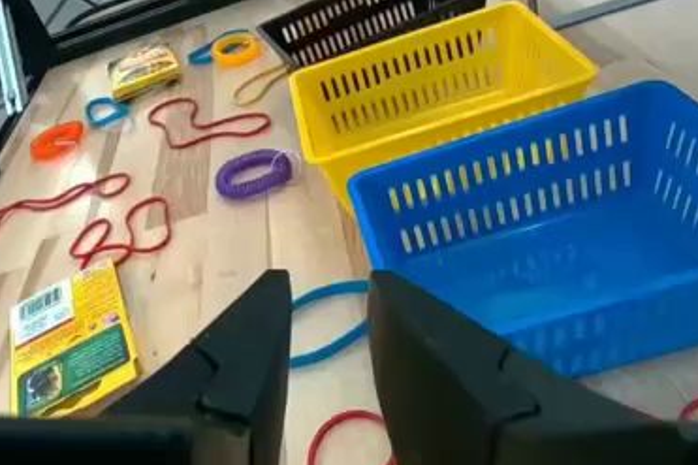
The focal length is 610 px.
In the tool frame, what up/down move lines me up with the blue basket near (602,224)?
Down: 64 mm
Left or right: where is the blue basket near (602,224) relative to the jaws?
Right
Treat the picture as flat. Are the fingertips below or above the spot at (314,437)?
Above
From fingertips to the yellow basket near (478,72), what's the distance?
337 mm
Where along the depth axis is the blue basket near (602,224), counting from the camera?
295 mm
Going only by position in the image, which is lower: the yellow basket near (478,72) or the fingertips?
The fingertips
